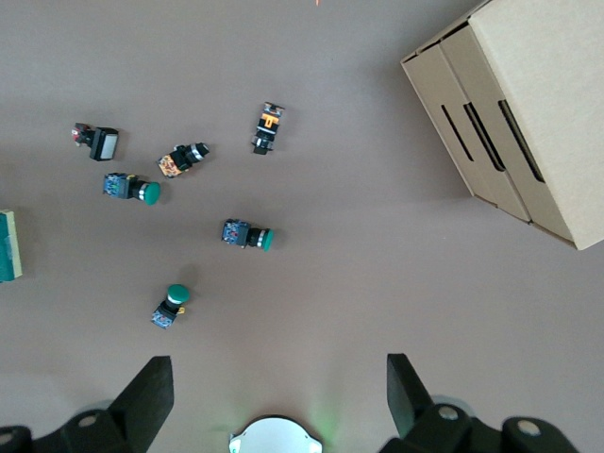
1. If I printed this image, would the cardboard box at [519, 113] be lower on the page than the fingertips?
No.
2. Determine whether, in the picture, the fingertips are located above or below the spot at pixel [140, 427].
Above.
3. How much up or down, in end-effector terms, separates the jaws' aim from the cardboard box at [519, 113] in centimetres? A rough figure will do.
14 centimeters up.
